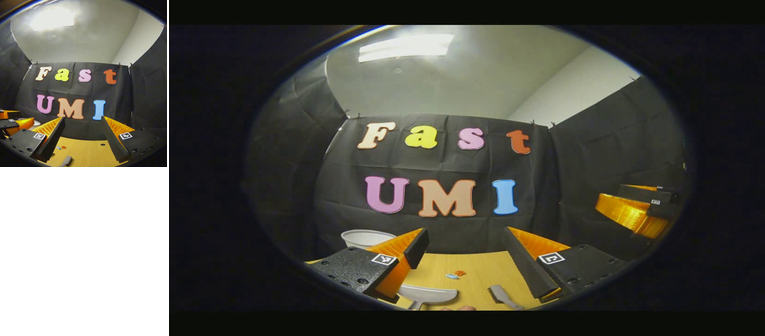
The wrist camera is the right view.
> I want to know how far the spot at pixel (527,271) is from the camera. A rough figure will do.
About 7 centimeters.
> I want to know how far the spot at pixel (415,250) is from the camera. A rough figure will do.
About 10 centimeters.
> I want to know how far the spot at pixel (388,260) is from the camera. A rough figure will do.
About 6 centimeters.
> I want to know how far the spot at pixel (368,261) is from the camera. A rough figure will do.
About 6 centimeters.
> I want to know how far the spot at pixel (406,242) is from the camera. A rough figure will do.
About 11 centimeters.
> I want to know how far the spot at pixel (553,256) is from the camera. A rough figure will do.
About 6 centimeters.
